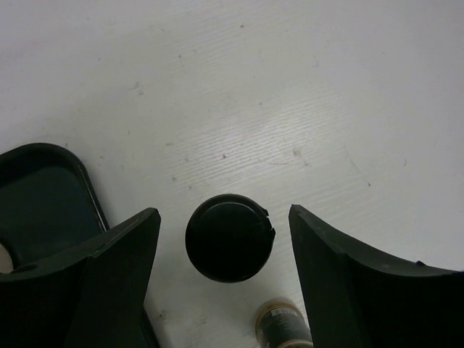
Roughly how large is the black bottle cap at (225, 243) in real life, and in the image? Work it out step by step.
True span ≈ 4.0 cm
Edges: (209, 277), (249, 198)
Apparent span = sqrt((249 - 209)^2 + (277 - 198)^2) = 89 px
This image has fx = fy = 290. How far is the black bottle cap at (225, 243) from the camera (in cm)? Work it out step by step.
Distance = focal length * true span / apparent span = 290 * 4.0 / 89 = 13.0 cm
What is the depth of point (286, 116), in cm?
24.3
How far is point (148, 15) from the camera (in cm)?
24.8
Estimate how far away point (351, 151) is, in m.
0.242
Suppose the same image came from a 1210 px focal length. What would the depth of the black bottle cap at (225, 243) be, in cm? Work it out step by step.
Distance = focal length * true span / apparent span = 1210 * 4.0 / 89 = 54.4 cm
